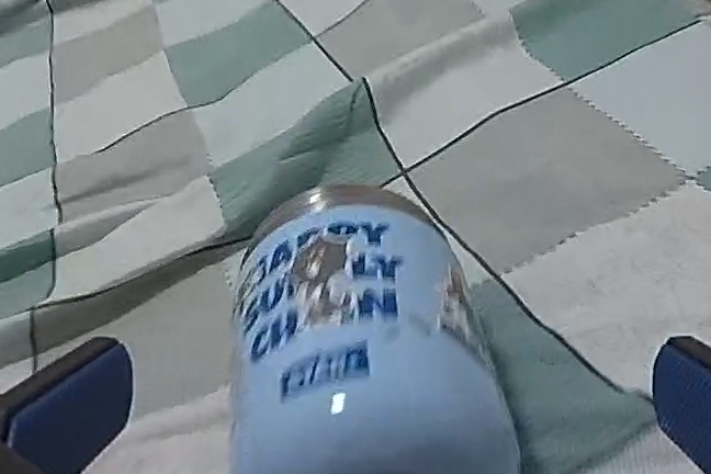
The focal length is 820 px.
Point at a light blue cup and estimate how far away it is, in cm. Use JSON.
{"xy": [370, 374], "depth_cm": 20.1}
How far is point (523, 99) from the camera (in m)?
0.419
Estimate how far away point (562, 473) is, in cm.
24.0
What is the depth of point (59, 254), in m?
0.403
